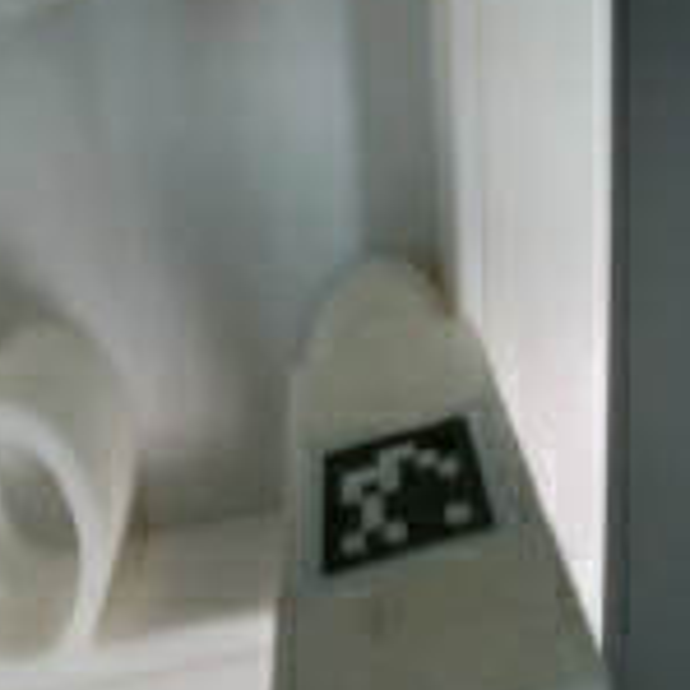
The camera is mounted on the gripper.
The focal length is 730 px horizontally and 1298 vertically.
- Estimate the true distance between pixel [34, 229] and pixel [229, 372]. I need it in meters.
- 0.041m
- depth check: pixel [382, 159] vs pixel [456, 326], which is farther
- pixel [382, 159]
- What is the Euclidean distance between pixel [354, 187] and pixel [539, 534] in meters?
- 0.074m
